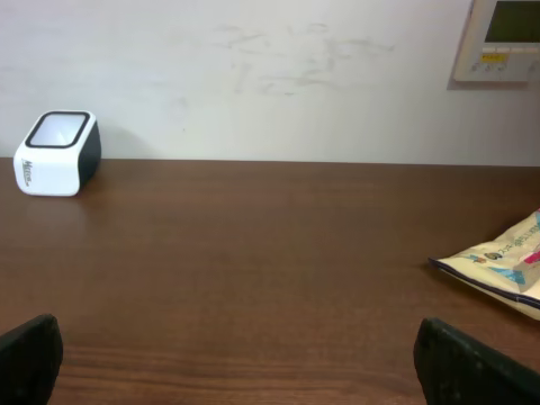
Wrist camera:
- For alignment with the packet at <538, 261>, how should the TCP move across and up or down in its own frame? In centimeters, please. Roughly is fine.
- right 29 cm, then down 13 cm
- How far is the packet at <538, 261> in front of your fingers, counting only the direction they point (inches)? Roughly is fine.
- 9 in
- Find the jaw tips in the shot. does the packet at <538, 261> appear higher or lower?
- higher
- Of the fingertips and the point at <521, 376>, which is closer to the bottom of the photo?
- the point at <521, 376>
